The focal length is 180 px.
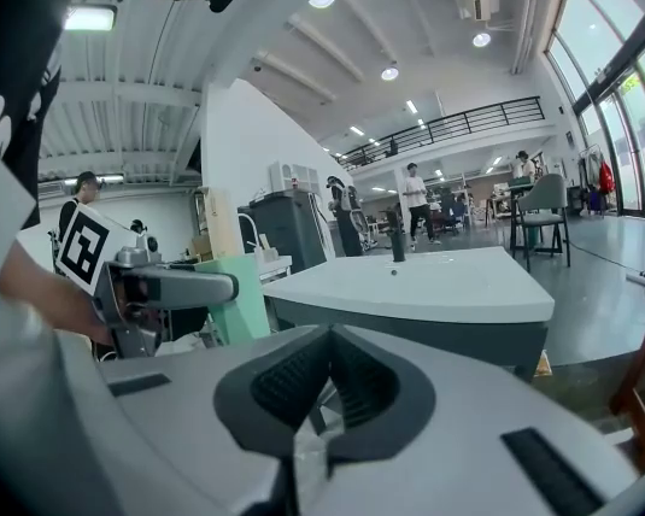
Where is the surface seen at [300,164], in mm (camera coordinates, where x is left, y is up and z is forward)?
(452, 1842, 3317)

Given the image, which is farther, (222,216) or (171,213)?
(171,213)

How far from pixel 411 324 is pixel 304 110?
7487mm

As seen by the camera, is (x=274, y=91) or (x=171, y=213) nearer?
(x=171, y=213)

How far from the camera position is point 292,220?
154.0 cm

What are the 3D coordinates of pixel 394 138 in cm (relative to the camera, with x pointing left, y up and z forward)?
(-250.2, 416.7, 524.6)

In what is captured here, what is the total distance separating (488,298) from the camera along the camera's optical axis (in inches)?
8.71

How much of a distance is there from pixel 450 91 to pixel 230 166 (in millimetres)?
6816

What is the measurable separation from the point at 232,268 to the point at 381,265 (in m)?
0.54

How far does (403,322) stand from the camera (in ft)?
1.00

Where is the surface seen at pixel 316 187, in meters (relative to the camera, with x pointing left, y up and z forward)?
(0.128, 1.356, 3.340)

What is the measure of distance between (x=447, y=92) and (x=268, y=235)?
6911 mm

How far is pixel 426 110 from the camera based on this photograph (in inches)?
180.22

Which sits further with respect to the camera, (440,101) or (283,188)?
(440,101)

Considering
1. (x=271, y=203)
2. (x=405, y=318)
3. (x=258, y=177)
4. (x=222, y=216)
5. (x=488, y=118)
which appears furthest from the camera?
(x=488, y=118)

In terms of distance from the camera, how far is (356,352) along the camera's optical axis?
0.08 metres

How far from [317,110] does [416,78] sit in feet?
12.40

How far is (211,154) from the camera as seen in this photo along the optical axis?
1.36 meters

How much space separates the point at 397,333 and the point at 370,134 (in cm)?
769.4

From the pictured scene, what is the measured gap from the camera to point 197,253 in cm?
221.9

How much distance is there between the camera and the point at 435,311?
10.21 inches

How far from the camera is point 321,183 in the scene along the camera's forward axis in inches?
143.08

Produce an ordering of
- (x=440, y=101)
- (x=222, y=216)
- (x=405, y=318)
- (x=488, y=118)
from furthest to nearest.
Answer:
1. (x=440, y=101)
2. (x=488, y=118)
3. (x=405, y=318)
4. (x=222, y=216)
